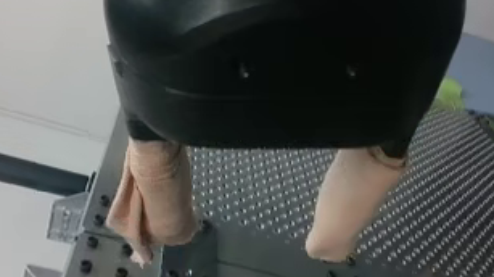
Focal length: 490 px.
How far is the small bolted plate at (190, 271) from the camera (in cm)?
48.1
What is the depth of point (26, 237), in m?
1.326
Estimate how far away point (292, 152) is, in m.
0.703
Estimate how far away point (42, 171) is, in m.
0.531
